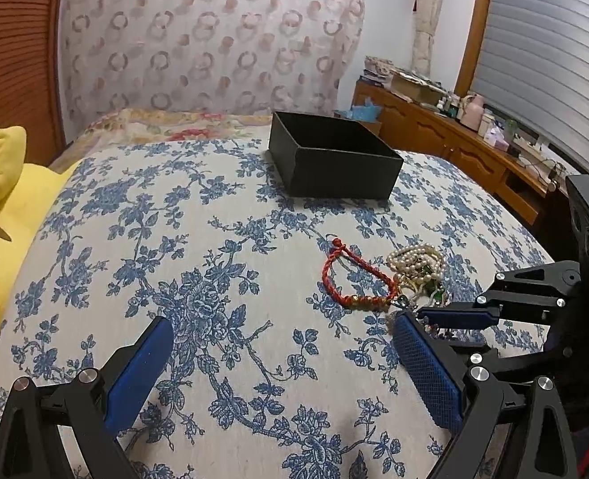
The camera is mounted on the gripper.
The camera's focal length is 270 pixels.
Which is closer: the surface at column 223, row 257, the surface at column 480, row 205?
the surface at column 223, row 257
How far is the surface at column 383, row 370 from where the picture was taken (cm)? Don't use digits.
fifteen centimetres
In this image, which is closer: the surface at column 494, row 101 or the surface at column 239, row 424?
the surface at column 239, row 424
